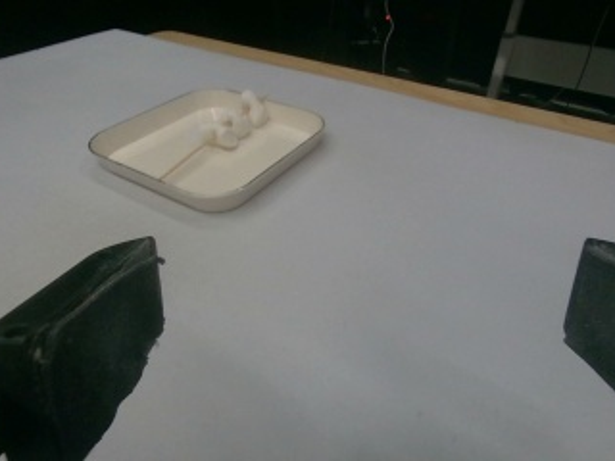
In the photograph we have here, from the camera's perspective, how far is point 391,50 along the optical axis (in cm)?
183.1

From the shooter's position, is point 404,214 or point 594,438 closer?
point 594,438

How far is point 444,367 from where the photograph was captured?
0.19 m

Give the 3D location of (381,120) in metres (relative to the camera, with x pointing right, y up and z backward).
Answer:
(0.071, 0.106, -0.399)

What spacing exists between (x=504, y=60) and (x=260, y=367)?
1707 millimetres

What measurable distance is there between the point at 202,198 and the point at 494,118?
295 mm

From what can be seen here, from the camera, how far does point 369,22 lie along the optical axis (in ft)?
5.83

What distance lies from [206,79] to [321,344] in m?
0.38

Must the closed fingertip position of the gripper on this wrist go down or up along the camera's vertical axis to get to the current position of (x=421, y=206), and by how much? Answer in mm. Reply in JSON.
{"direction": "up", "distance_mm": 23}

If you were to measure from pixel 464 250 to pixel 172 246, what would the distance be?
0.591ft

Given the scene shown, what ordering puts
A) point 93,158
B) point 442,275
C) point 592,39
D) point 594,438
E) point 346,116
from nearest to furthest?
1. point 594,438
2. point 442,275
3. point 93,158
4. point 346,116
5. point 592,39

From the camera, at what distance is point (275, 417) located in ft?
0.58

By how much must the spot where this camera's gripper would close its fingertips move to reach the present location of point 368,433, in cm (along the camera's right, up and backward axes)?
(1.3, -7.7, -5.8)

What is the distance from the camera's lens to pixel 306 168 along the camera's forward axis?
1.087 ft

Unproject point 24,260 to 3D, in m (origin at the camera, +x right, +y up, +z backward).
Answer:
(-0.169, -0.018, -0.253)

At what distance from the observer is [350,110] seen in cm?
41.5

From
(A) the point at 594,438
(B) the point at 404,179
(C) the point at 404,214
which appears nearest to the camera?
(A) the point at 594,438

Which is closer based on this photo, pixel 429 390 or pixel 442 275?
pixel 429 390

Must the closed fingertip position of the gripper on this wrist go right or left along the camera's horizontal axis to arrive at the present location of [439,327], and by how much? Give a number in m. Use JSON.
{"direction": "right", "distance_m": 0.055}

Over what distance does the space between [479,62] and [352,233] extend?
165.3 centimetres

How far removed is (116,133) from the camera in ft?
1.15

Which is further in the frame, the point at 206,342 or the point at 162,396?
the point at 206,342

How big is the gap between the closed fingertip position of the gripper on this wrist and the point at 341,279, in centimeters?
12.8

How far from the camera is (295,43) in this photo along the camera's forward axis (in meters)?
1.64

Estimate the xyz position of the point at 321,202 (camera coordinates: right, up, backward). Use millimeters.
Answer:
(10, 20, -295)

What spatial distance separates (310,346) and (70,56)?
1.786 ft

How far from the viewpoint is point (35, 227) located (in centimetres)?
27.6
